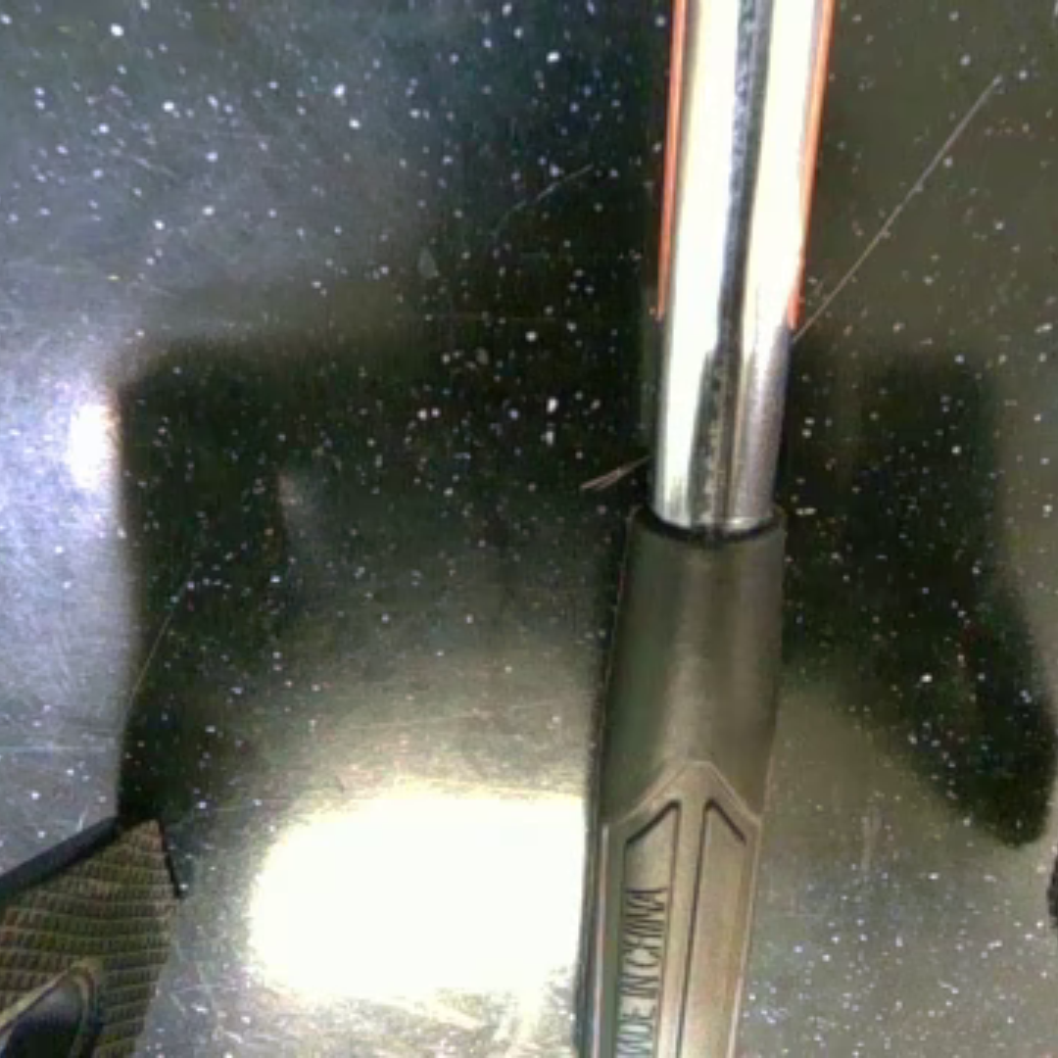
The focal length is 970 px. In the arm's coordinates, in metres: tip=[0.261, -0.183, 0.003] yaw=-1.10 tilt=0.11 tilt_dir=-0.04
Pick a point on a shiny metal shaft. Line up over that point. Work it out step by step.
Shiny metal shaft: at (750, 42)
Where the gripper would land: (614, 833)
Offset right in the image ≈ 0.007 m
Offset up in the image ≈ 0.073 m
Image right, in the arm's axes = (cos(yaw), sin(yaw)) = (cos(-1.10), sin(-1.10)) = (0.454, -0.891)
Image up, in the arm's axes = (-sin(yaw), cos(yaw)) = (0.891, 0.454)
Move = offset right * image right + offset up * image up = 0.007 * (0.454, -0.891) + 0.073 * (0.891, 0.454) = (0.068, 0.027) m
Goal = tip + move = (0.261, -0.183) + (0.068, 0.027) = (0.329, -0.156) m
Length of the move = sqrt(0.068^2 + 0.027^2) = 0.073 m
Lined up before the move (within 0.02 m)? 0.073 >= 0.02, so no
